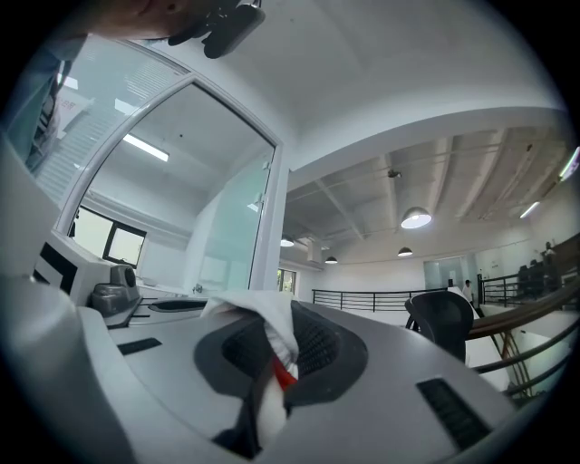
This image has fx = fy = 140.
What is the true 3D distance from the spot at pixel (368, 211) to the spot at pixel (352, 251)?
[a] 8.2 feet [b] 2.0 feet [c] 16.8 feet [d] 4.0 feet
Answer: a
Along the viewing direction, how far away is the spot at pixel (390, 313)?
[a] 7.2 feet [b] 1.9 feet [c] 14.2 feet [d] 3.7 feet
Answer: c
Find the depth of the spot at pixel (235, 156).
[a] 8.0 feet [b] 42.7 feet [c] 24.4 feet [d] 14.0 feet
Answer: a
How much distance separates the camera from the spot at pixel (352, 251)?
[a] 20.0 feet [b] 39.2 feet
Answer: a
